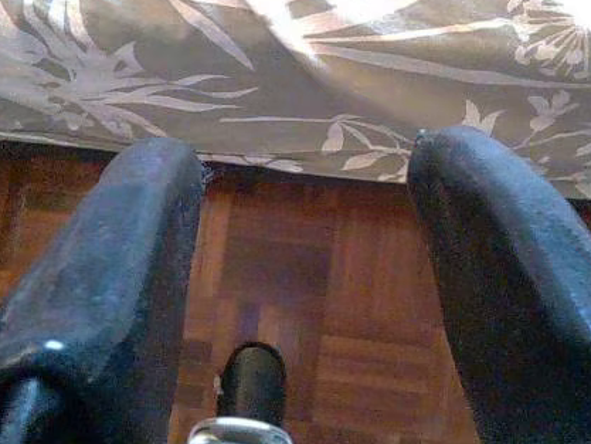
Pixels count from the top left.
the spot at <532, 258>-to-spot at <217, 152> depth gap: 46.5 centimeters
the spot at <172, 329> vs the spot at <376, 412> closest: the spot at <172, 329>
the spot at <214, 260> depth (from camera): 70.5 centimeters
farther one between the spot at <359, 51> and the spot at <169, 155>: the spot at <359, 51>
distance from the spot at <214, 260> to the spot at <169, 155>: 62.8 centimeters
